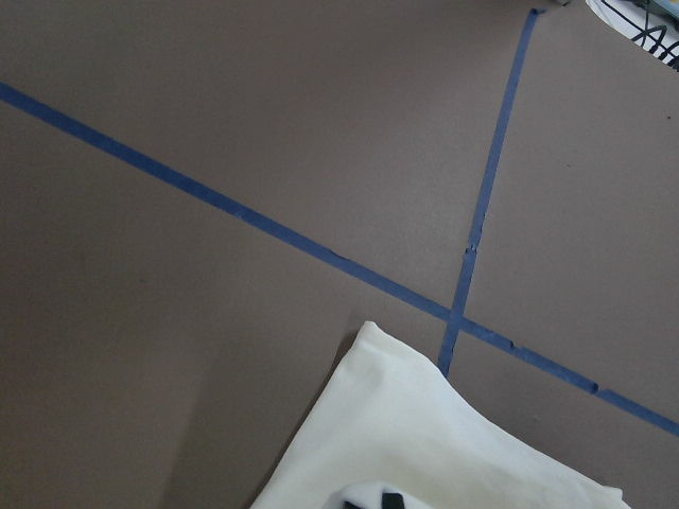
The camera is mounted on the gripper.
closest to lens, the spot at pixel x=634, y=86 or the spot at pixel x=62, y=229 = The spot at pixel x=62, y=229.
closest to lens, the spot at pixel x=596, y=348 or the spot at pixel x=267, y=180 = The spot at pixel x=267, y=180.
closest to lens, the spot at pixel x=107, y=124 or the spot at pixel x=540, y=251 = The spot at pixel x=107, y=124.
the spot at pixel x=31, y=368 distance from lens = 26 cm.
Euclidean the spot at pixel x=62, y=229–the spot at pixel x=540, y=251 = 34 cm.
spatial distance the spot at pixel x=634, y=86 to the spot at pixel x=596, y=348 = 31 cm.
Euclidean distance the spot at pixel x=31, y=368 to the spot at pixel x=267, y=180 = 17 cm.
